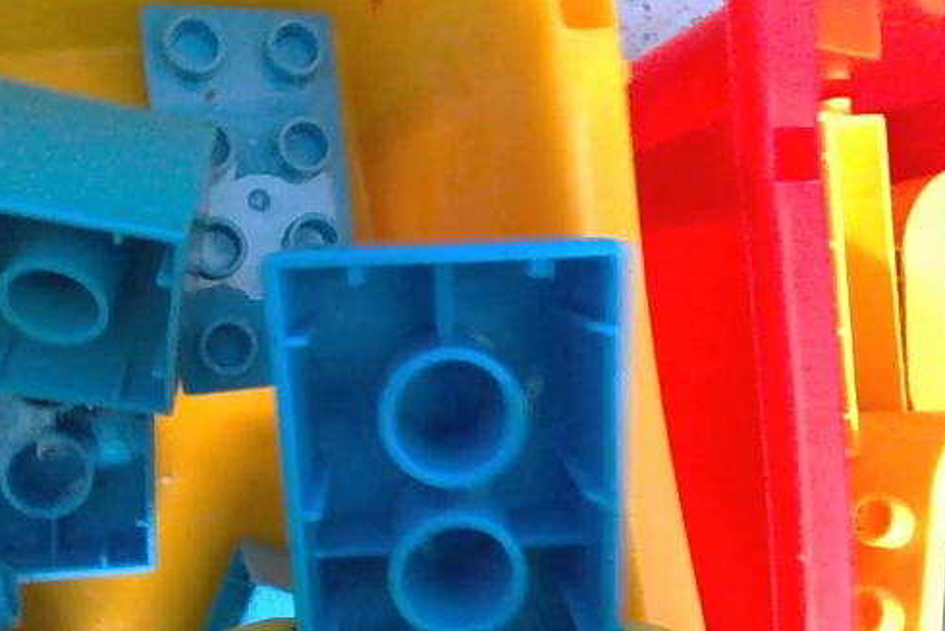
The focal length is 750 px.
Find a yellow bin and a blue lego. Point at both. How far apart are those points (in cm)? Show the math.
Yellow bin: at (475, 26), depth: about 9.4 cm
Blue lego: at (450, 375), depth: about 7.7 cm
Difference in the image plane: about 4.4 cm
Depth difference = 9.4 - 7.7 = 1.7 cm
Straight-line distance = sqrt(difference in the image plane^2 + depth difference^2) = sqrt(4.4^2 + 1.7^2) = 4.7 cm
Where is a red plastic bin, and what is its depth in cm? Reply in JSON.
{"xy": [926, 22], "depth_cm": 12.4}
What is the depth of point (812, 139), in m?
0.10
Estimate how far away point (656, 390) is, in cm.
8.8
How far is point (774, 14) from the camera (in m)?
0.09
